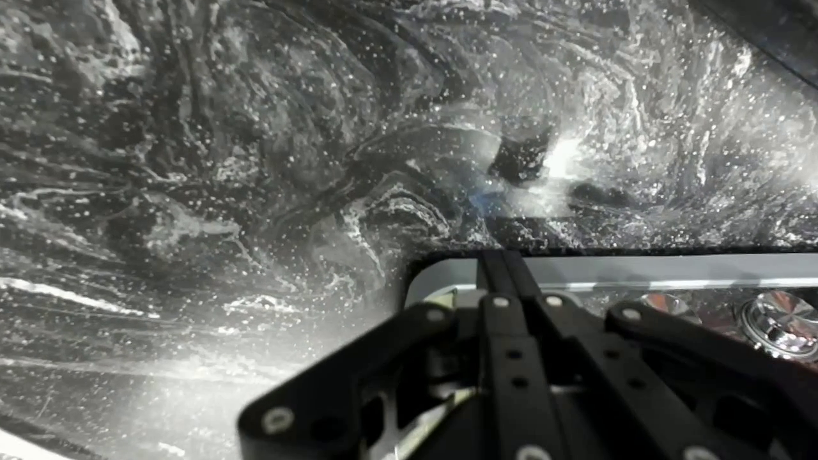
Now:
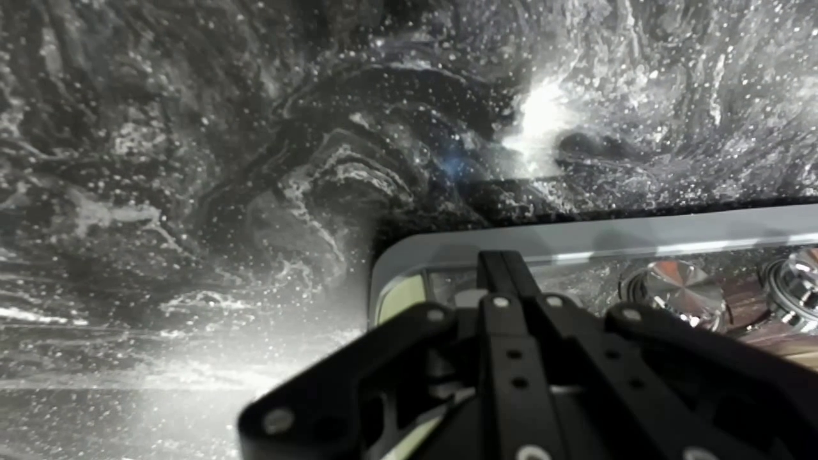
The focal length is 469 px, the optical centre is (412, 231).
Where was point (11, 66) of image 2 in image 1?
[152, 111]
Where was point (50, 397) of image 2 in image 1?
[110, 381]
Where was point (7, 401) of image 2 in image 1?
[73, 382]
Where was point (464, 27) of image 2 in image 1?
[504, 100]
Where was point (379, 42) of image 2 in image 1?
[437, 108]
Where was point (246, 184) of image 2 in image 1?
[315, 209]
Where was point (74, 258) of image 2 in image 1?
[162, 261]
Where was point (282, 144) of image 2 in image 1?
[349, 180]
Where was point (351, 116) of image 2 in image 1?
[407, 161]
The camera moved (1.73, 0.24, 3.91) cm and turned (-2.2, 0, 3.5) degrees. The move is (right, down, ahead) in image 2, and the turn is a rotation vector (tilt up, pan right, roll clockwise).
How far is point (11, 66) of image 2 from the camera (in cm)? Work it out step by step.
In image 1: (152, 111)
Lens distortion: small
With the camera's turn undone = (152, 111) rotated by (2.2, 0, -3.5) degrees = (142, 108)
Disparity in x = 142 − 11 = 131 px
Pixels from centre = 142 − 412 = -270 px
Depth = (focal length × move right − pixels from centre × move ahead) ÷ disparity = (469 × 1.73 − (-270) × 3.91) ÷ 131 = (811.37 − (-1055.7)) ÷ 131 = 1867.07 ÷ 131 = 14.3 cm
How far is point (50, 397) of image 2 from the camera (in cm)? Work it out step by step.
In image 1: (110, 381)
Lens distortion: small
With the camera's turn undone = (110, 381) rotated by (2.2, 0, -3.5) degrees = (123, 379)
Disparity in x = 123 − 50 = 73 px
Pixels from centre = 123 − 412 = -289 px
Depth = (focal length × move right − pixels from centre × move ahead) ÷ disparity = (469 × 1.73 − (-289) × 3.91) ÷ 73 = (811.37 − (-1129.99)) ÷ 73 = 1941.36 ÷ 73 = 26.6 cm
